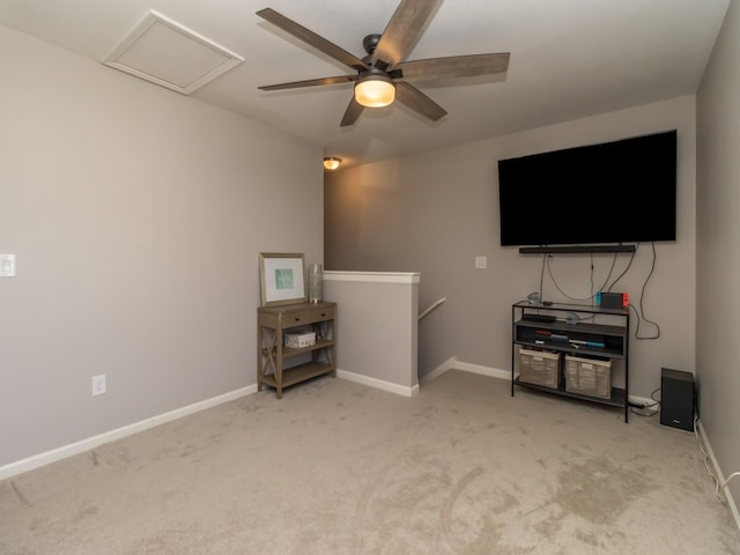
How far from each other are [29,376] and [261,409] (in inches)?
56.1

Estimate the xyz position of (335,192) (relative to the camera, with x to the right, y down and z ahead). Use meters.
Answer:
(-0.49, -1.21, 5.05)

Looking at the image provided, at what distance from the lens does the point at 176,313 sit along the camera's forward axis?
267cm

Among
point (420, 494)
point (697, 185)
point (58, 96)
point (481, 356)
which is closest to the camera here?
point (420, 494)

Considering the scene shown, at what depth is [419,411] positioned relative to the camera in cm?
279

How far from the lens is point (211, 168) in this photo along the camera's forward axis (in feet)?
9.38

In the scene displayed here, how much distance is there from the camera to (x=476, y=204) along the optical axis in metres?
3.75

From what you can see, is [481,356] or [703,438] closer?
[703,438]

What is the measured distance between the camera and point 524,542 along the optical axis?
1466mm

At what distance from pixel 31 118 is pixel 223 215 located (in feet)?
4.07

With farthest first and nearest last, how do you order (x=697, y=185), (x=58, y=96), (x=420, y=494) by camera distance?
1. (x=697, y=185)
2. (x=58, y=96)
3. (x=420, y=494)

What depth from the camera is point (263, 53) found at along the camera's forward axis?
2164mm

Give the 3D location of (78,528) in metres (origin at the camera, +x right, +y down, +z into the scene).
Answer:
(-1.28, 1.10, 1.55)

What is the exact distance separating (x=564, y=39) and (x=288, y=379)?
3.15 meters

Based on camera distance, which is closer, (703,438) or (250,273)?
(703,438)

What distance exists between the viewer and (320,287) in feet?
11.8

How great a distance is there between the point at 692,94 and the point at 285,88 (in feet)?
9.84

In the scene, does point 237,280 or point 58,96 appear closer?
point 58,96

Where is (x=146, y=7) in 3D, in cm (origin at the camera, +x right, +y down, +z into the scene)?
(-113, -136, 179)

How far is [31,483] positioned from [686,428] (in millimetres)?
3987

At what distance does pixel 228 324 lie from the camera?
301 cm

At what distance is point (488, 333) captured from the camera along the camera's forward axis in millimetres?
3711

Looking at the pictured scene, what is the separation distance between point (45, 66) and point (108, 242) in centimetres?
104
